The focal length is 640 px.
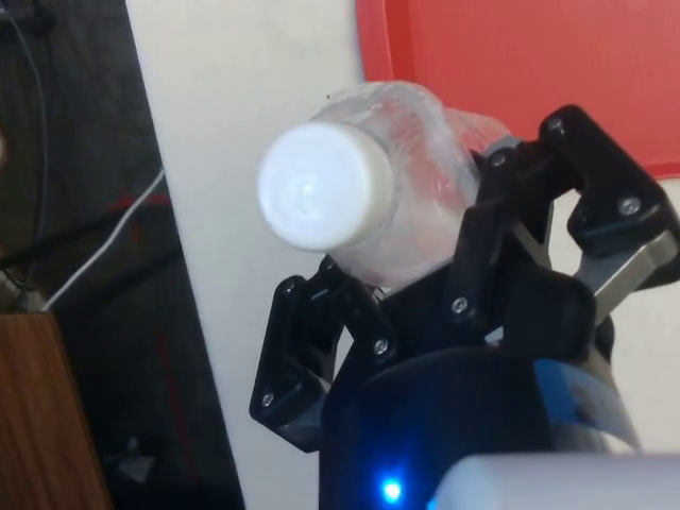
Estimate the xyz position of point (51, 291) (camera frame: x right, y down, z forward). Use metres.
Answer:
(-0.708, 0.063, 1.593)

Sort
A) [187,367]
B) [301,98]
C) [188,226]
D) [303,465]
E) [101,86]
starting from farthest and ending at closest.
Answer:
[187,367]
[101,86]
[303,465]
[188,226]
[301,98]

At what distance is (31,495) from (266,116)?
580 millimetres

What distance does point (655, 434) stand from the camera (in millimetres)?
558

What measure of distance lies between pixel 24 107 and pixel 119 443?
34.18 inches

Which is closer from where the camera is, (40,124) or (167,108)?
(167,108)

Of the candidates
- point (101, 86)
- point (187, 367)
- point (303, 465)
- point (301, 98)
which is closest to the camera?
point (301, 98)

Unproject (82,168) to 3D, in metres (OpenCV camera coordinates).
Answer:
(-0.597, -0.225, 1.502)

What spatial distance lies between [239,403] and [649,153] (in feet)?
1.428

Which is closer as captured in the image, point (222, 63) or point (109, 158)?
point (222, 63)

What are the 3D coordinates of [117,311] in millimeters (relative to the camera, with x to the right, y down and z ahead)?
(-545, 112, 1581)

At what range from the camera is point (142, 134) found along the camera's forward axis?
1.439 meters

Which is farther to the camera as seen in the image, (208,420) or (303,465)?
(208,420)

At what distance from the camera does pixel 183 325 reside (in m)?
1.548

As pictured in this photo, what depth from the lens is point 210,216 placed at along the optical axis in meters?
0.597

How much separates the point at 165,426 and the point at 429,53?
54.57 inches

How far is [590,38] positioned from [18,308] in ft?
4.506

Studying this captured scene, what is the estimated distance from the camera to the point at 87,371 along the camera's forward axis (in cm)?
166.1

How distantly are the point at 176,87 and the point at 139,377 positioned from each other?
1203 mm

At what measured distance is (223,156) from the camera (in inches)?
22.67

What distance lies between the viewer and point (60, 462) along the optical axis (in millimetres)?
782

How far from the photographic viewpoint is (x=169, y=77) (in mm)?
565

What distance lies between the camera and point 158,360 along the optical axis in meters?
1.599
